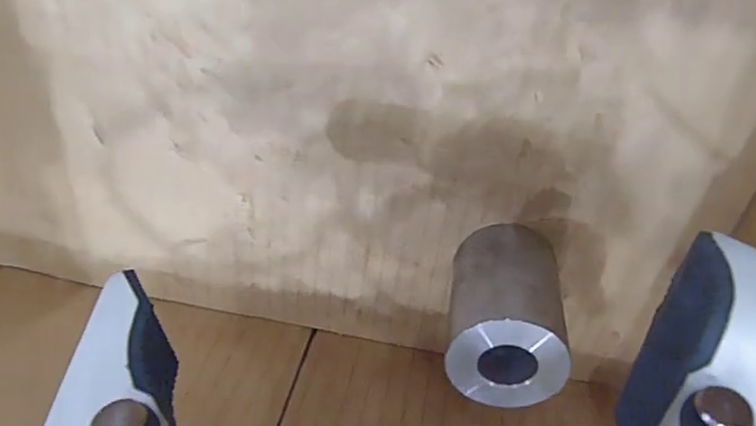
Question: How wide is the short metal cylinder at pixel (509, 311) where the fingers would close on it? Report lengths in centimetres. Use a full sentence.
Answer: The real-world width of the short metal cylinder at pixel (509, 311) is close to 3.7 centimetres.

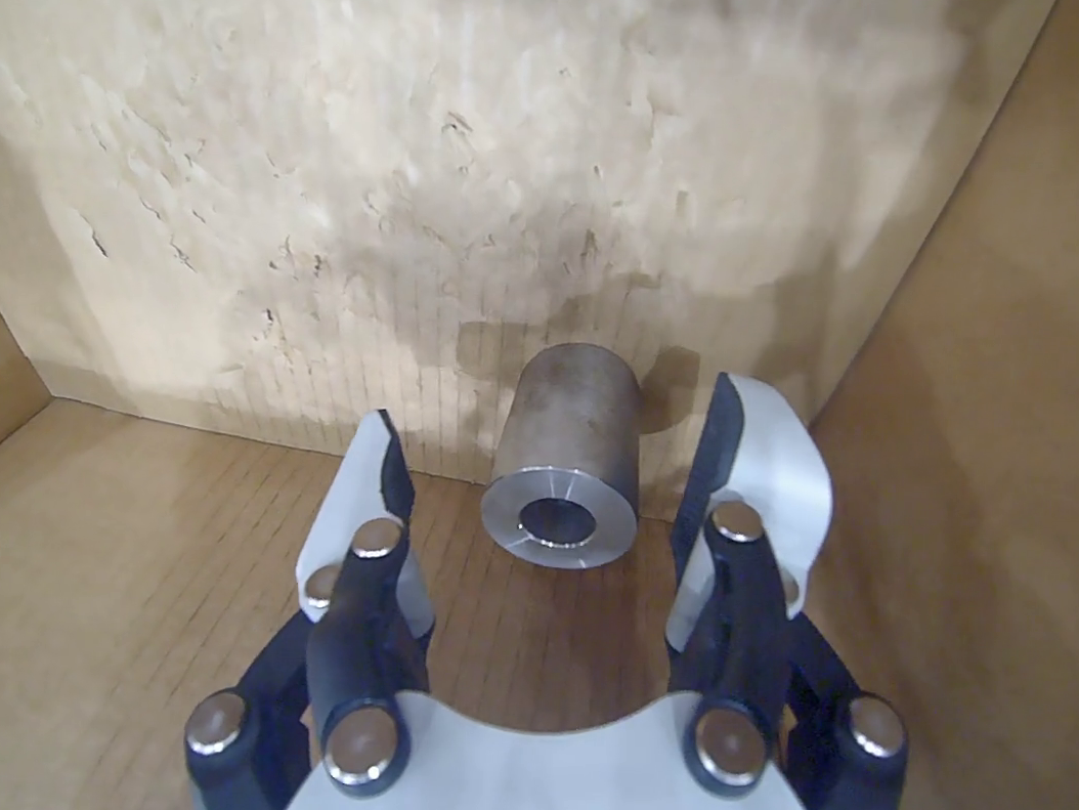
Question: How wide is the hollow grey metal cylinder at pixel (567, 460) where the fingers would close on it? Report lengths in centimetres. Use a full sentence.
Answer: The real-world width of the hollow grey metal cylinder at pixel (567, 460) is close to 3.7 centimetres.

